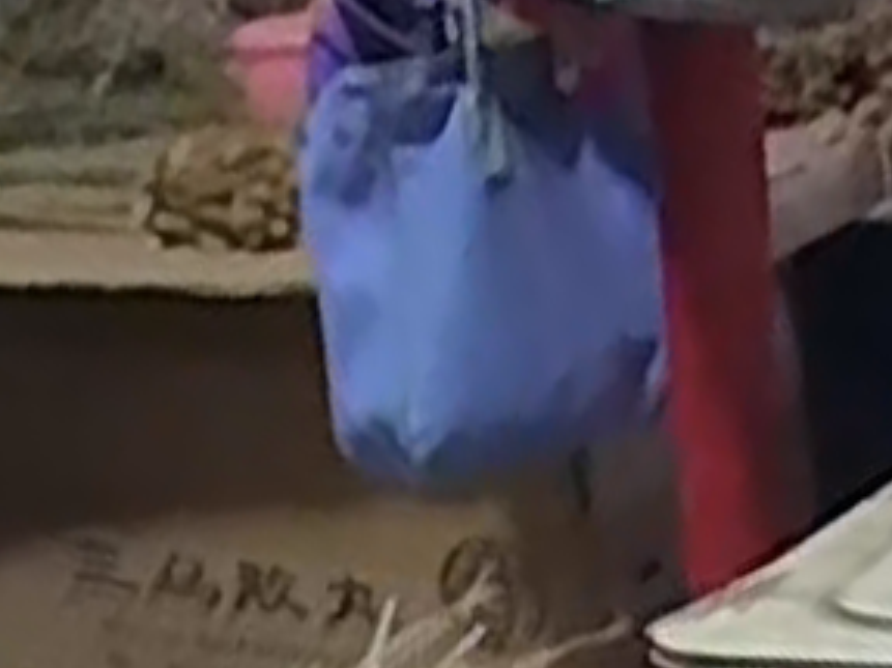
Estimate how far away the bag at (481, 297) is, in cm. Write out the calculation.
Opposite edges: (457, 54), (457, 486)
Physical span: about 29.0 cm
Span in pixels = 486 - 54 = 432 px
Focal length: about 2450 px
Distance from the camera = focal length * physical span / span in pixels = 2450 * 29.0 / 432 = 164.5 cm
